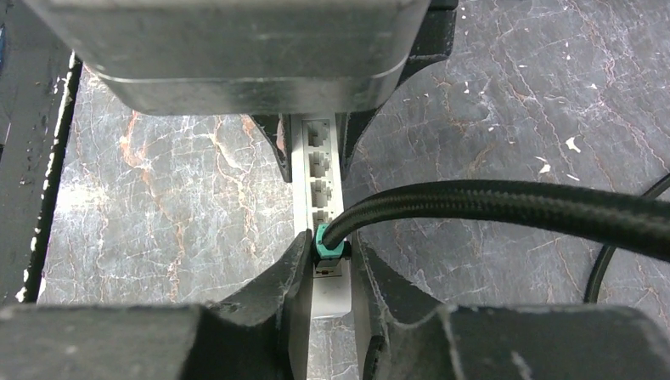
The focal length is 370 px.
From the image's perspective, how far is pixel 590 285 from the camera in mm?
212

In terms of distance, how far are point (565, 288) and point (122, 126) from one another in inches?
12.34

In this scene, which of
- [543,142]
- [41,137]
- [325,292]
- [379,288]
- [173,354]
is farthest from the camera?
[41,137]

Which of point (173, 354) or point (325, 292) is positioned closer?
point (173, 354)

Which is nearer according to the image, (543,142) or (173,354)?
(173,354)

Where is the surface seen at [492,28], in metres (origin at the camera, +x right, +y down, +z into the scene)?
(0.114, -0.117, 0.265)

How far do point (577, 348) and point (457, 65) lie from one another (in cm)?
25.8

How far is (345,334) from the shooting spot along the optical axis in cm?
21.7

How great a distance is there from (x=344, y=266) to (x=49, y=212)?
0.228m

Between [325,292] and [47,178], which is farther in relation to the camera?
[47,178]

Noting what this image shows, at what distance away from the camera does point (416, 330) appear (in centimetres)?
4.1

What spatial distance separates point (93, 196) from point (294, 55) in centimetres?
26.8

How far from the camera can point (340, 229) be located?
0.104 m

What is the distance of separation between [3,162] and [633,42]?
0.454m

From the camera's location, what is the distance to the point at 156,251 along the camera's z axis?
23.9cm

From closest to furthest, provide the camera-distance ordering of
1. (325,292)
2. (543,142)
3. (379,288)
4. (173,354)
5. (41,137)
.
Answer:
(173,354), (379,288), (325,292), (543,142), (41,137)

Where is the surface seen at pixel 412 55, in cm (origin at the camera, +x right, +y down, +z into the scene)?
(2.0, -3.6, 9.8)

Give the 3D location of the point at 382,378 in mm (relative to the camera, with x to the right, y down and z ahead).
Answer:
(8, 32, 61)

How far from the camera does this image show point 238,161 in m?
0.252

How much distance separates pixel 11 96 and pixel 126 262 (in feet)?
0.542

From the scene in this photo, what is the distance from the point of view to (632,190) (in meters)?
0.227

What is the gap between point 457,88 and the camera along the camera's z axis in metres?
0.255

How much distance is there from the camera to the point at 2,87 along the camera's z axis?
0.920ft
